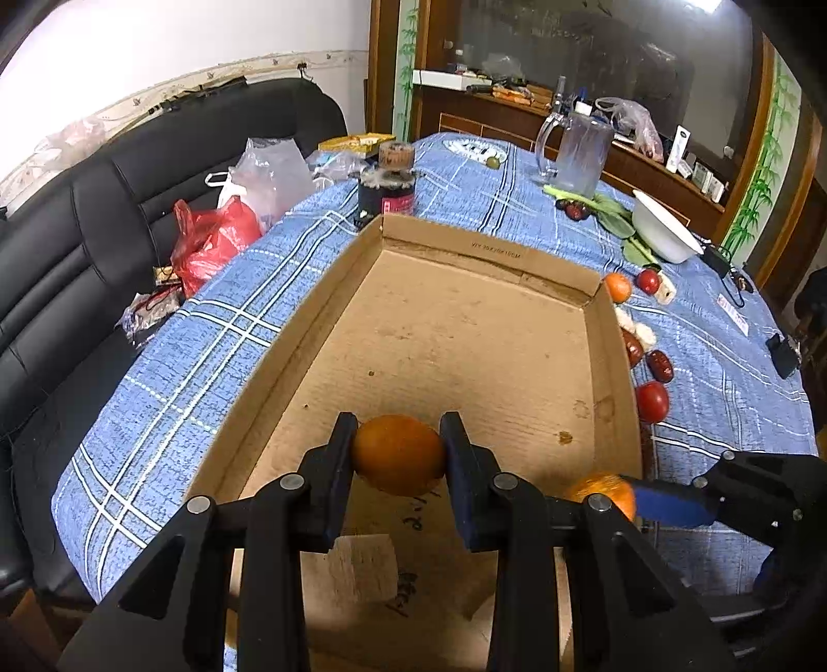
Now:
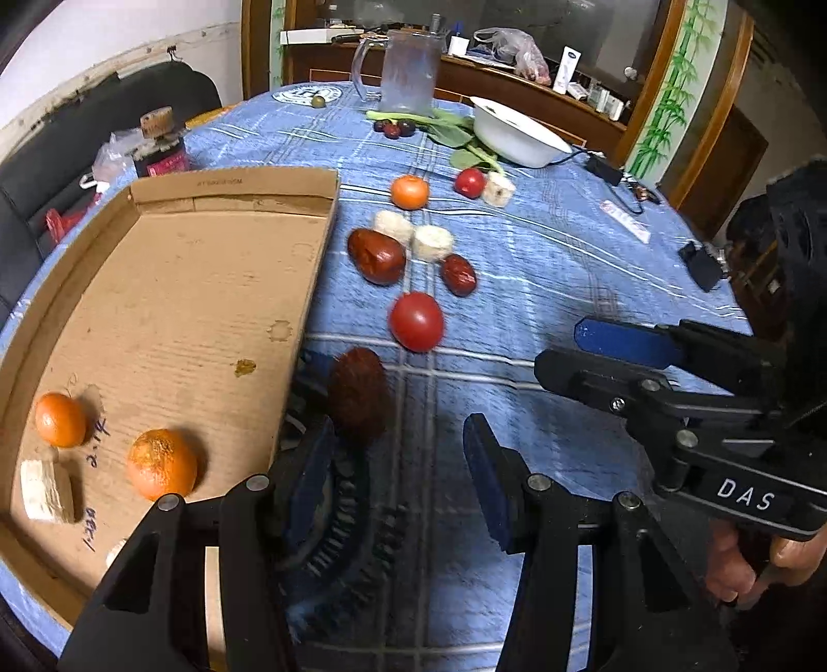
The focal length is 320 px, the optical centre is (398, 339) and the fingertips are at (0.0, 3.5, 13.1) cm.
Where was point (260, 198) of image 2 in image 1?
[529, 276]
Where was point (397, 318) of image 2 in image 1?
[644, 400]
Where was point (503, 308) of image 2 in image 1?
[681, 393]
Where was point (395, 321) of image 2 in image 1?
[642, 401]
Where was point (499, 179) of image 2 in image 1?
[667, 282]
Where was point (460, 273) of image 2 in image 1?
[666, 367]
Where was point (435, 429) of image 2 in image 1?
[659, 476]
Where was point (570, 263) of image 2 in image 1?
[711, 359]
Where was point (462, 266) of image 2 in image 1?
[667, 362]
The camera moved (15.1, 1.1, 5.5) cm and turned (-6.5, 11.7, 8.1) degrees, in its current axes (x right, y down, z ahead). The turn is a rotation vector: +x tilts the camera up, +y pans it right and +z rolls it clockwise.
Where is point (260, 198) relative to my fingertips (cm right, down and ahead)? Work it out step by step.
In image 1: (529, 276)
Lens distortion: too large to triangulate
Depth by eye ≈ 21.0 cm
Right of the camera ≈ -10.5 cm
Down from the camera ≈ -10.7 cm
Offset = (right, down, depth) - fingertips = (-10.5, -10.7, 21.0) - (0.0, 3.5, 13.1) = (-10.5, -14.2, 7.9) cm
Between the fingers? no
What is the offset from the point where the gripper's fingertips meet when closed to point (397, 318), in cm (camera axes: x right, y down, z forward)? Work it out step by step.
In image 1: (644, 400)
Lens distortion: too large to triangulate
Depth by eye ≈ 16.0 cm
Right of the camera = (x - centre x) · depth / focal length = (397 - 398) · 16.0 / 320 = -0.1 cm
Down from the camera = (y - centre y) · depth / focal length = (318 - 339) · 16.0 / 320 = -1.1 cm
Offset = (right, down, depth) - fingertips = (-0.1, -1.1, 16.0) - (0.0, 3.5, 13.1) = (-0.1, -4.6, 2.9) cm
Between the fingers? no
